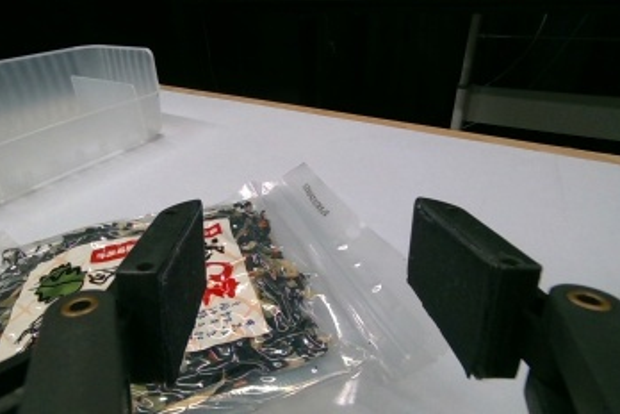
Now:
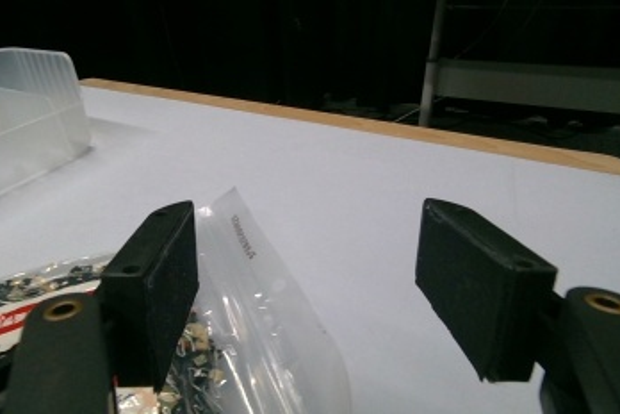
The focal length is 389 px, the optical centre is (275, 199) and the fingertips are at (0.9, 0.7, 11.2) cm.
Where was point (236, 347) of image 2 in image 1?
[321, 278]
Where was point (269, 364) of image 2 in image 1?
[356, 288]
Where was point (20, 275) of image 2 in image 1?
[122, 220]
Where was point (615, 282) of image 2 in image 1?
out of view
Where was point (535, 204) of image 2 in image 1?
[580, 193]
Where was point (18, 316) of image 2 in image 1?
[129, 247]
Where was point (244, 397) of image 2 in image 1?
[335, 309]
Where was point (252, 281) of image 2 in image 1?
[328, 231]
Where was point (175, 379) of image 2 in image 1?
[273, 294]
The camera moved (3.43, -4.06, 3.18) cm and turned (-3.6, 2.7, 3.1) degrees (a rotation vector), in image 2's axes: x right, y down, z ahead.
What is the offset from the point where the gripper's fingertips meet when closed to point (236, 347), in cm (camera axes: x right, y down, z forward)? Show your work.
In image 1: (321, 278)
Lens distortion: small
With the camera's turn undone = (321, 278) rotated by (3.6, -2.7, -3.1) degrees = (306, 250)
Shift in y = 250 - 347 = -97 px
Pixels from centre = 250 - 199 = 51 px
Depth = (focal length · move down - pixels from centre · move ahead) / shift = (389 · (-4.06) - 51 · 3.18) / (-97) = (-1579.34 - 162.18) / (-97) = -1741.52 / (-97) = 18.0 cm
Right of the camera = (x - centre x) · depth / focal length = (236 - 275) · 18.0 / 389 = -1.8 cm
Down from the camera = (y - centre y) · depth / focal length = (347 - 199) · 18.0 / 389 = 6.8 cm
Offset = (right, down, depth) - fingertips = (-1.8, 6.8, 18.0) - (0.9, 0.7, 11.2) = (-2.7, 6.1, 6.8) cm
Would the fingertips close on that exact spot? no
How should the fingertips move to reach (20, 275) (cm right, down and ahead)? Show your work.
In image 1: (122, 220)
Lens distortion: small
With the camera's turn undone = (122, 220) rotated by (3.6, -2.7, -3.1) degrees = (102, 205)
Shift in x = 102 - 20 = 82 px
Pixels from centre = 102 - 275 = -173 px
Depth = (focal length · move right - pixels from centre · move ahead) / shift = (389 · 3.43 - (-173) · 3.18) / 82 = (1334.27 - (-550.14)) / 82 = 1884.41 / 82 = 23.0 cm
Right of the camera ≈ -15.3 cm
Down from the camera ≈ 4.5 cm
Offset = (right, down, depth) - fingertips = (-15.3, 4.5, 23.0) - (0.9, 0.7, 11.2) = (-16.2, 3.8, 11.8) cm
Would the fingertips close on that exact spot? no
